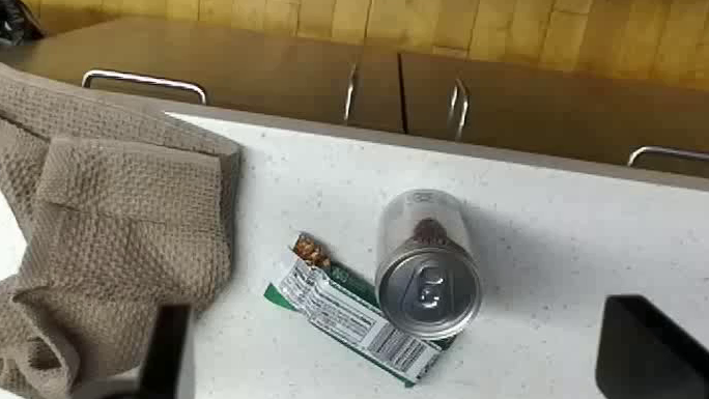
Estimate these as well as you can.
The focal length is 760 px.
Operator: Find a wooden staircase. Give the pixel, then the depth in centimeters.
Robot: No wooden staircase in this image.
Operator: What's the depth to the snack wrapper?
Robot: 51.3 centimetres.
